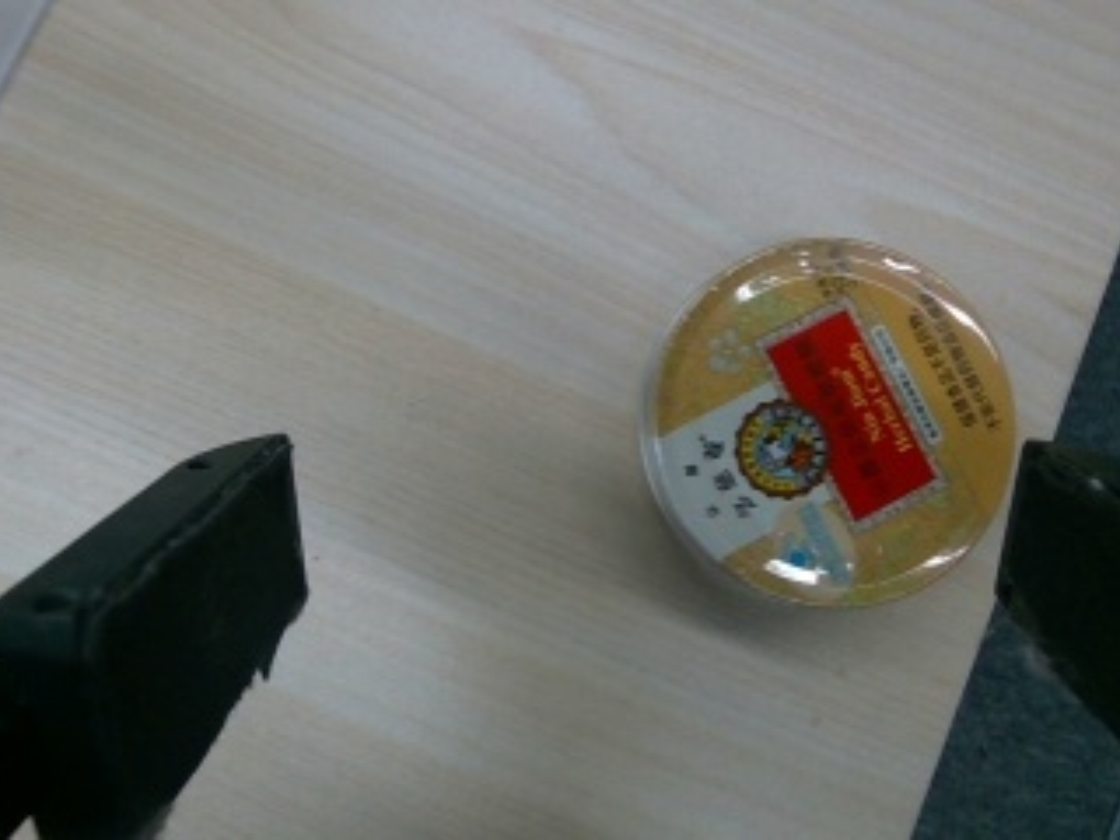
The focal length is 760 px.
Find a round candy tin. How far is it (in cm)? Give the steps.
Pixel: (827, 435)
Endpoints: (645, 421), (1013, 421)
Size in the image = 1013 − 645 = 368 px
Real size ≈ 7.1 cm
Depth = focal length × real size ÷ size in the image = 760 × 7.1 ÷ 368 = 14.7 cm
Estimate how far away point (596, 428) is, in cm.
16.4
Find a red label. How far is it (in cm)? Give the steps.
Pixel: (880, 467)
Endpoints: (806, 330), (896, 500)
Size in the image = √((896 − 806)² + (500 − 330)²) = 192 px
Real size ≈ 3.6 cm
Depth = focal length × real size ÷ size in the image = 760 × 3.6 ÷ 192 = 14.2 cm
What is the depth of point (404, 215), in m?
0.165
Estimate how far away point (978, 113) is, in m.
0.176
